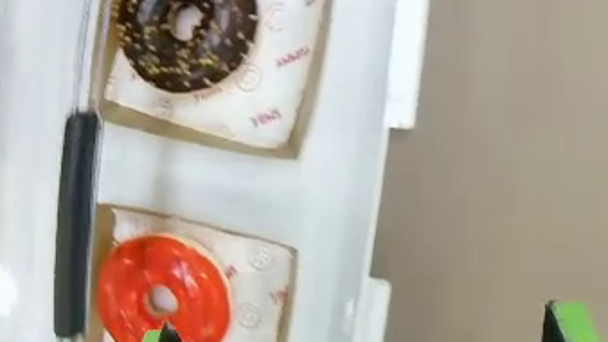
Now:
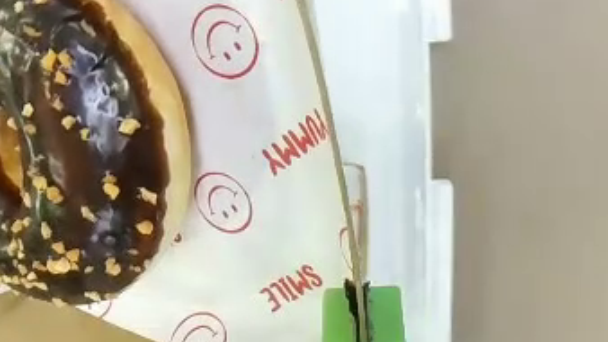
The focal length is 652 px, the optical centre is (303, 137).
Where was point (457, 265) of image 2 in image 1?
out of view
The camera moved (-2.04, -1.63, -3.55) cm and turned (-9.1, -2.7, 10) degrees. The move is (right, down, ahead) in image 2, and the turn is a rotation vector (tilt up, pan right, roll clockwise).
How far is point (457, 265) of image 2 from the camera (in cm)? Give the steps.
Same point in image 1: out of view, so can't triangulate
Depth ≈ 49.2 cm
